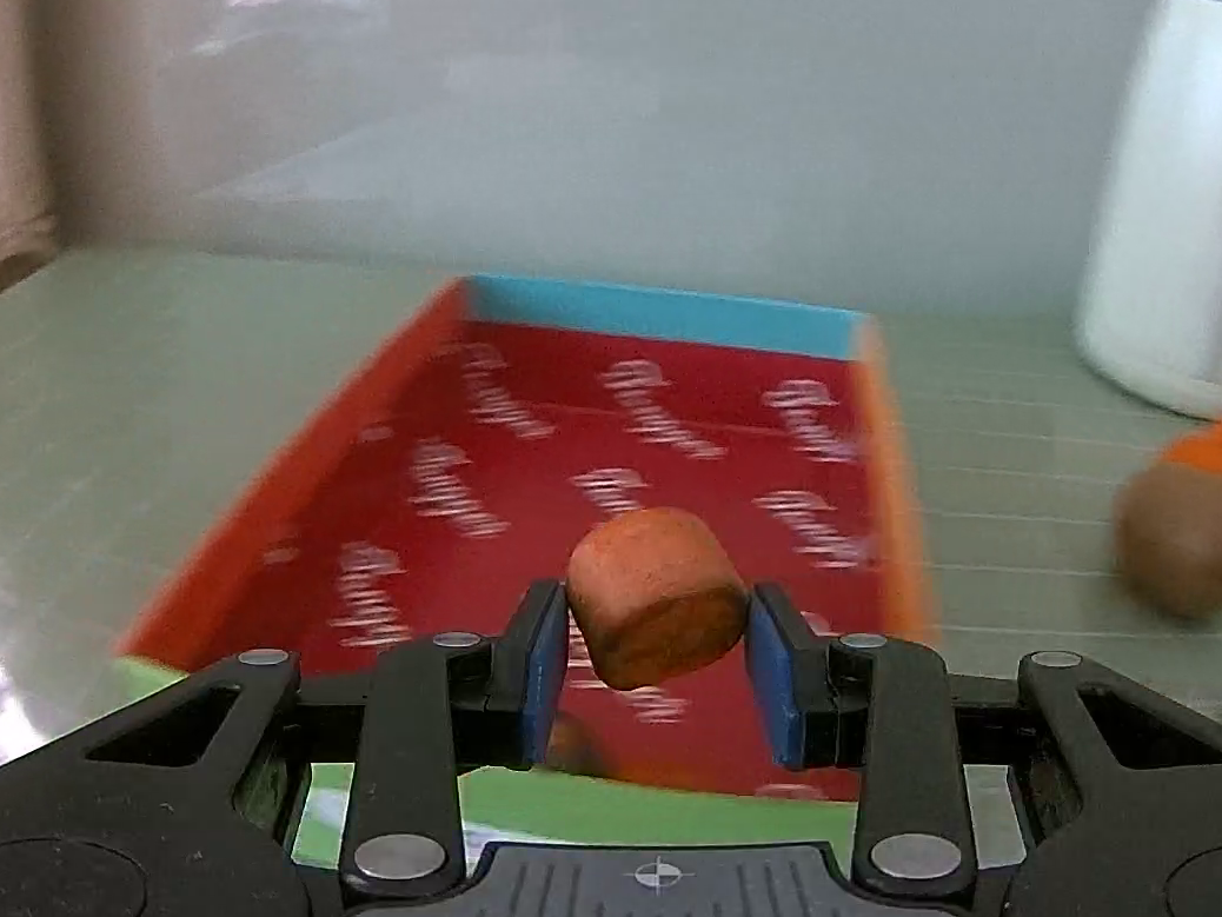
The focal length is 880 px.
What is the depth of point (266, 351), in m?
0.417
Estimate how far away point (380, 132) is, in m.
0.543
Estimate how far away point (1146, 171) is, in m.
0.389
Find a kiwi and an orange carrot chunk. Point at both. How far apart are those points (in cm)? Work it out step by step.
Kiwi: pixel (1187, 538), depth ≈ 25.6 cm
Orange carrot chunk: pixel (655, 611), depth ≈ 13.2 cm
Gap across the image ≈ 17.9 cm
Depth gap = 25.6 - 13.2 = 12.4 cm
Total distance = √(gap across the image² + depth gap²) = √(17.9² + 12.4²) = 21.8 cm
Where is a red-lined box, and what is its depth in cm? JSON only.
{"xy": [613, 473], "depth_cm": 33.9}
